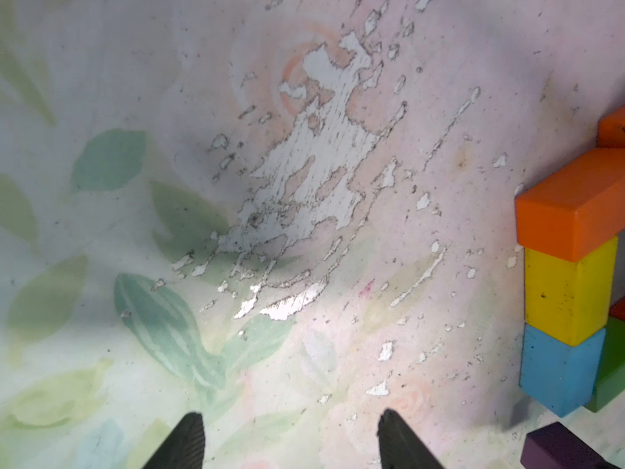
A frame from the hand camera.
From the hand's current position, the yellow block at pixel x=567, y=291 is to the right.
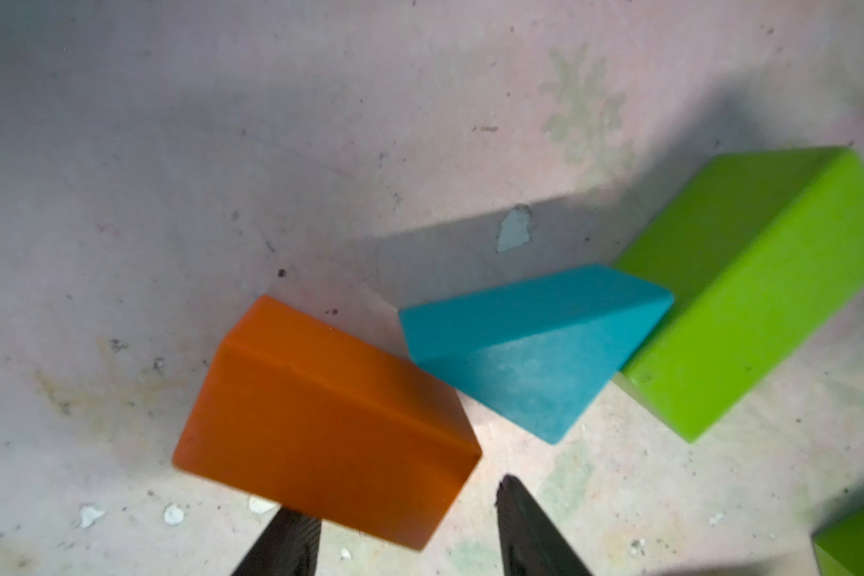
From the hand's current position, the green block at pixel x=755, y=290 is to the right.
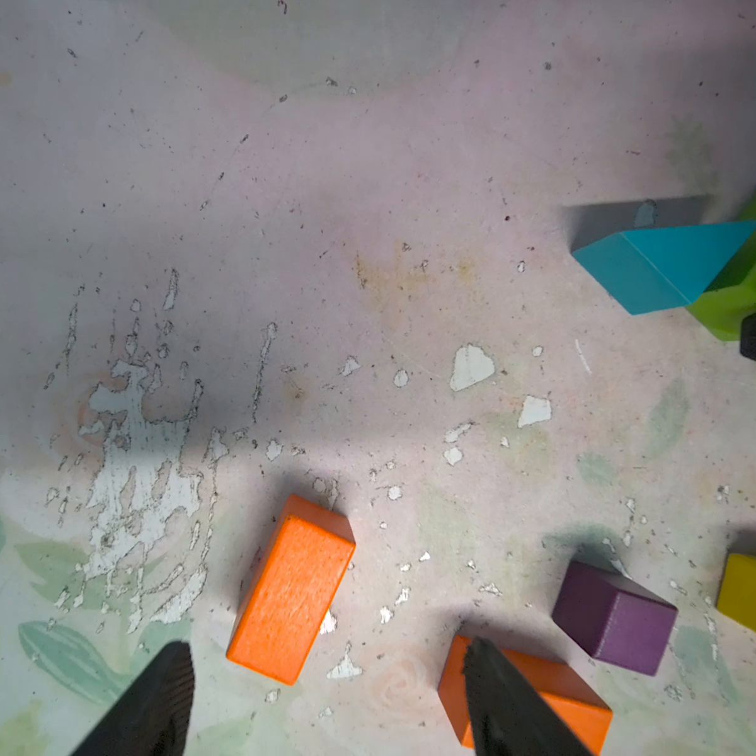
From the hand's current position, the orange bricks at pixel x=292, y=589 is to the left.
